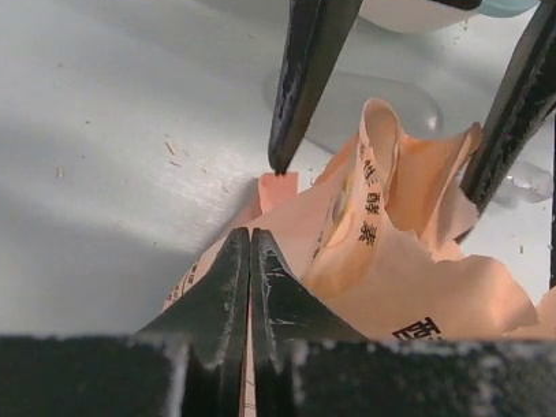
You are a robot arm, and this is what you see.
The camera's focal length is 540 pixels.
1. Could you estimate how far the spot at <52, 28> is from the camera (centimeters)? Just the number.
28.2
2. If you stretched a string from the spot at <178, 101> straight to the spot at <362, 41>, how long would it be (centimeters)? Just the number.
15.7
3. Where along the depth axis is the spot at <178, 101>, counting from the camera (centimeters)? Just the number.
31.1
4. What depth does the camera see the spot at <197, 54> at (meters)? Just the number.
0.323
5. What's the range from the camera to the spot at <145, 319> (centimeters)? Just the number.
28.0
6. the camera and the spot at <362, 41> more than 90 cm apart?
no
